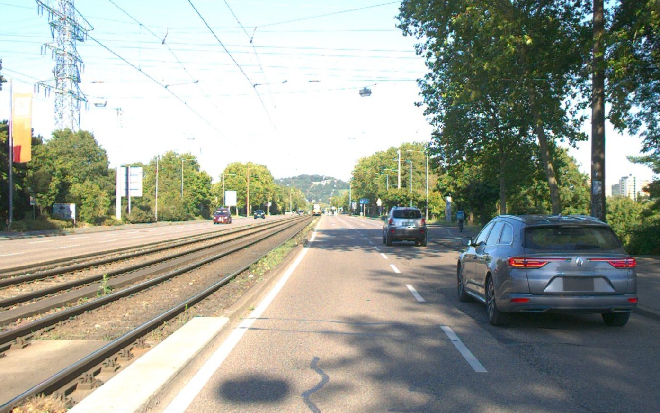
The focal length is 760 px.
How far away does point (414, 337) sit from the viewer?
9.30 m

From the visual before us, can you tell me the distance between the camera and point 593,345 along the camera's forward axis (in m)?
8.76

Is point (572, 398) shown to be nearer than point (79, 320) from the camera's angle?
Yes

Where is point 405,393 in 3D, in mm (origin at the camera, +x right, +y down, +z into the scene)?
(643, 1512, 6478)

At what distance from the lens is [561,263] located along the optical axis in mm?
8738

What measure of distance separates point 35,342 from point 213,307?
3.85 meters

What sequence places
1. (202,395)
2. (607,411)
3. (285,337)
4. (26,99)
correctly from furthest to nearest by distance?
(26,99) → (285,337) → (202,395) → (607,411)

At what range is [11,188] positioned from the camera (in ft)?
198

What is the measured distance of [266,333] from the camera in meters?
9.50

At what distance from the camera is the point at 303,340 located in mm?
9149

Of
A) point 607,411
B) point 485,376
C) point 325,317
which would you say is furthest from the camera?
point 325,317

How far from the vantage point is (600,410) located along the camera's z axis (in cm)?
600

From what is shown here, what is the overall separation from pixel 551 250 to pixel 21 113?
5071 cm

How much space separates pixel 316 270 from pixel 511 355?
12.3 m

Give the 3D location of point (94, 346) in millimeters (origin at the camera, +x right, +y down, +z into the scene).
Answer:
(-2904, 1649, 9603)

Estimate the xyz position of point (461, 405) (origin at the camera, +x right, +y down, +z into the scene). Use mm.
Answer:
(1070, 1536, 6167)

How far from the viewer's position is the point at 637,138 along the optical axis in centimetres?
3580

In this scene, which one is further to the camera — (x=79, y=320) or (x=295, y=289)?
(x=295, y=289)

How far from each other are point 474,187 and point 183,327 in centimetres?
4552

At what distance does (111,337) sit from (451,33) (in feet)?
50.0

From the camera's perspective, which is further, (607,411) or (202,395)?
(202,395)

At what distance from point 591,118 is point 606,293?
60.7 feet

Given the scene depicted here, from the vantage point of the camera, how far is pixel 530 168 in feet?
142
